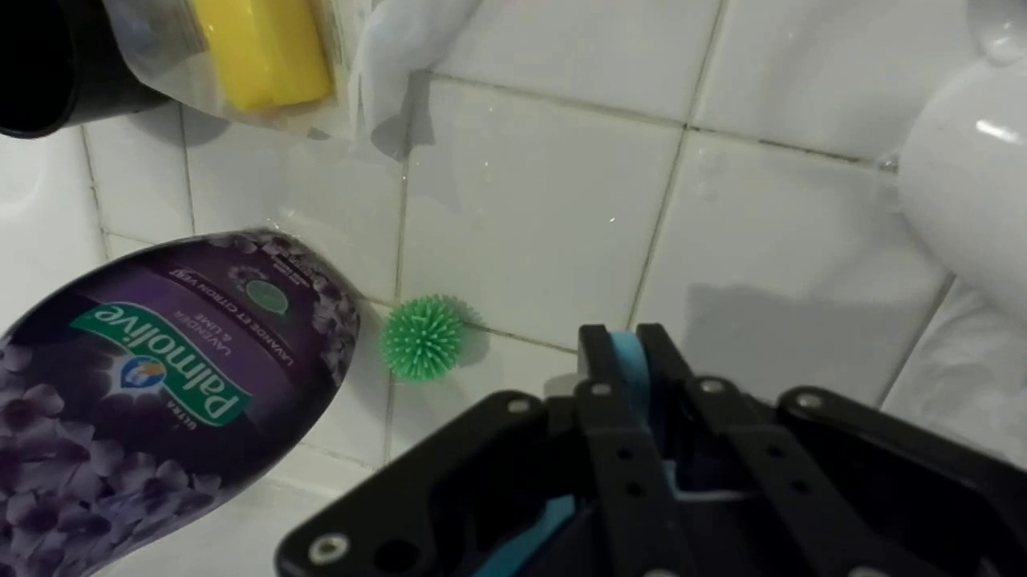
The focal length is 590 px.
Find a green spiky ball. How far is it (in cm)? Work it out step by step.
Location: (424, 338)
Edge pixels: (422, 297), (422, 381)
Span in the image = 381 - 297 = 84 px
Real span ≈ 3.8 cm
Depth = focal length * real span / span in the image = 590 * 3.8 / 84 = 26.7 cm
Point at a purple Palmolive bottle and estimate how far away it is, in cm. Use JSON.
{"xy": [161, 377], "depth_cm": 20.0}
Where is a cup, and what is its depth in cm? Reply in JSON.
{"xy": [32, 64], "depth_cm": 23.7}
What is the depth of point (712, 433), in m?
0.11
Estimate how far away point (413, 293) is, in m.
0.29
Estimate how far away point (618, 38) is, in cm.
21.7
